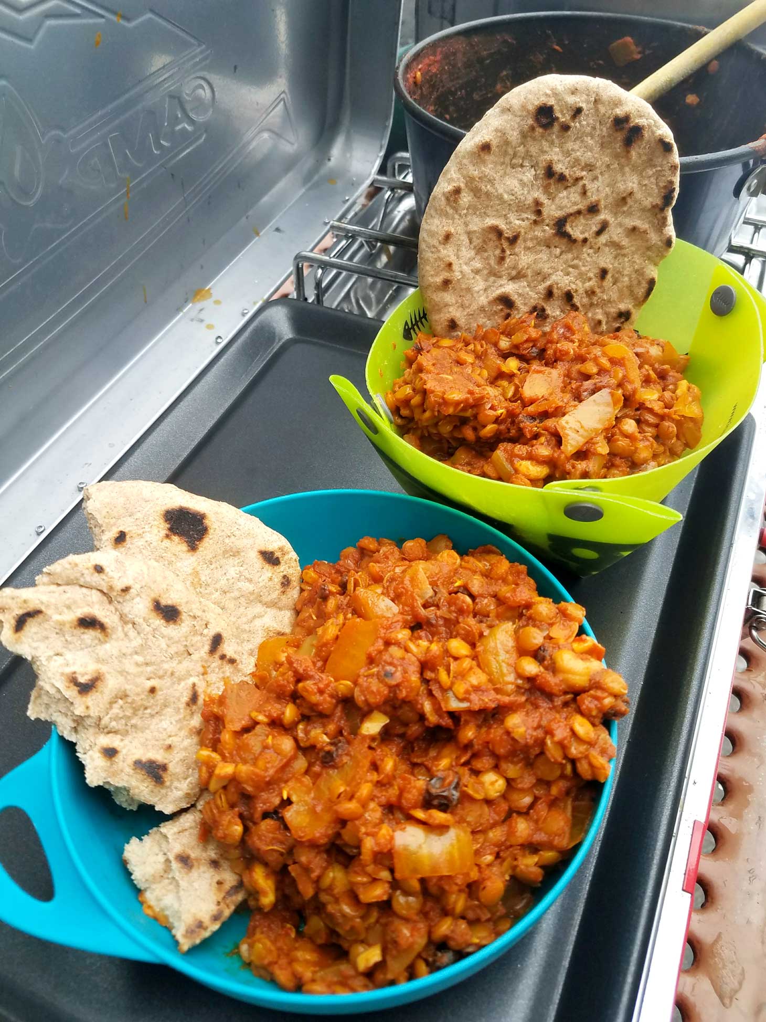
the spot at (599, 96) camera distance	42 cm
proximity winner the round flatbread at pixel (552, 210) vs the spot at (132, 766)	The spot at (132, 766)
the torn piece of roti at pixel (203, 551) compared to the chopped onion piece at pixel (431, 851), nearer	The chopped onion piece
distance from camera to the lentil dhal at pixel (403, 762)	33 cm
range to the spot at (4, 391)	51 cm
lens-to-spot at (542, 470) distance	40 cm
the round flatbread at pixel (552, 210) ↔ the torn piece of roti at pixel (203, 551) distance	21 cm
